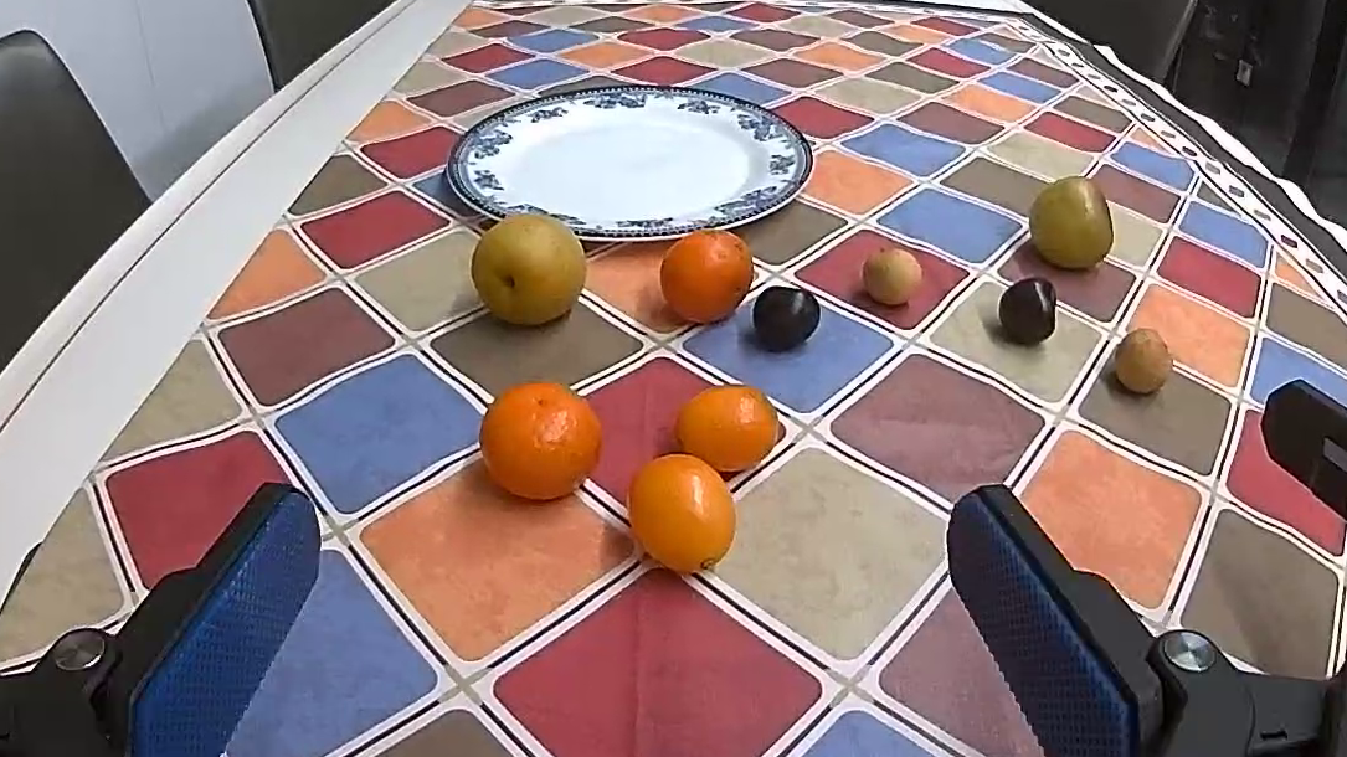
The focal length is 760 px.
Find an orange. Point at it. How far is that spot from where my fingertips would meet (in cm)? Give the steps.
Where the fingertips would meet: pixel (632, 472), depth ≈ 13.1 cm
Orange: pixel (541, 436), depth ≈ 23.6 cm
Forward = object depth − fingertip depth = 23.6 − 13.1 = 10.5 cm
Right of the fingertips ≈ -2.9 cm
Down from the fingertips ≈ 1.6 cm
Straight-line distance = √(forward² + right² + down²) = √(10.5² + (-2.9)² + 1.6²) = 11.0 cm
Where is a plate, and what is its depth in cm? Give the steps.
Pixel: (617, 161)
Opposite edges: (450, 161), (812, 161)
Apparent span = 812 − 450 = 362 px
True span ≈ 21.8 cm
Distance = focal length × true span ÷ apparent span = 760 × 21.8 ÷ 362 = 45.8 cm
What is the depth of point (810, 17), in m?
0.790
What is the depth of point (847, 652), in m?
0.197
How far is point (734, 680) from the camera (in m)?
0.191
